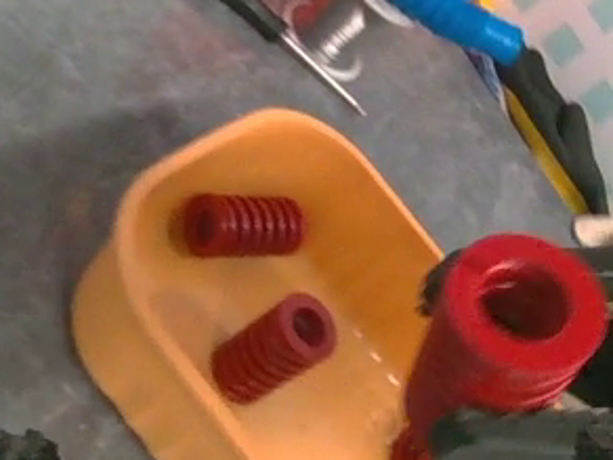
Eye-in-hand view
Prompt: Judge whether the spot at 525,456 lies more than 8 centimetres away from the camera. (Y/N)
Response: Y

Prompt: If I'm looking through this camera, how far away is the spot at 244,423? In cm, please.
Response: Roughly 35 centimetres.

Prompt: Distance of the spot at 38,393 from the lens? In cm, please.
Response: Estimated at 30 centimetres.

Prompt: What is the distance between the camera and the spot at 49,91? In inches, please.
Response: It's about 15 inches away.

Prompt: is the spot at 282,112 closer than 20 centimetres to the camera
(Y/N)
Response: N

